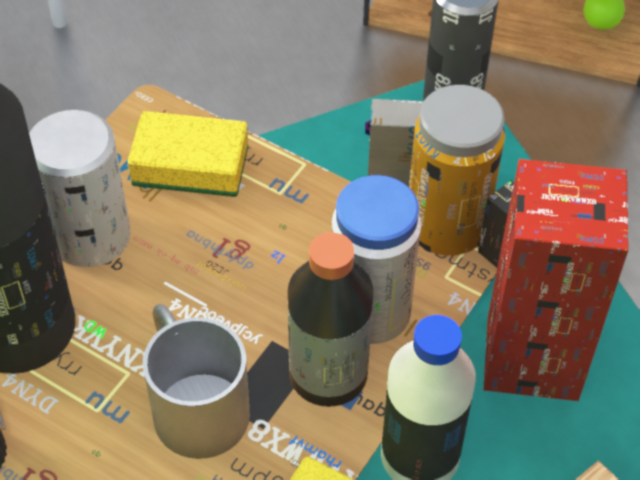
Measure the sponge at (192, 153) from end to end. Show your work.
Real size ≈ 9.3 cm
Opposite edges: (132, 147), (244, 159)
Size in pixels = √((244 − 132)² + (159 − 147)²) = 113 px
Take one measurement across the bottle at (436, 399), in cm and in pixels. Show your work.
Real size ≈ 5.6 cm
Opposite edges: (386, 394), (470, 403)
Size in pixels = √((470 − 386)² + (403 − 394)²) = 84 px
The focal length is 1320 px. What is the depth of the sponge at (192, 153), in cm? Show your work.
Distance = focal length × real size ÷ size in pixels = 1320 × 9.3 ÷ 113 = 108.6 cm
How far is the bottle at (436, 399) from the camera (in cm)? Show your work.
Distance = focal length × real size ÷ size in pixels = 1320 × 5.6 ÷ 84 = 88.0 cm
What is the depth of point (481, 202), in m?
1.019
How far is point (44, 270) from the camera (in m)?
0.933
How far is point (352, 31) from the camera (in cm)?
249.7
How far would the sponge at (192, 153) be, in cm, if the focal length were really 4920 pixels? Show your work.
Distance = focal length × real size ÷ size in pixels = 4920 × 9.3 ÷ 113 = 404.9 cm
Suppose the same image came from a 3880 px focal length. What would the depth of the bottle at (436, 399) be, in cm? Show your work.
Distance = focal length × real size ÷ size in pixels = 3880 × 5.6 ÷ 84 = 258.7 cm
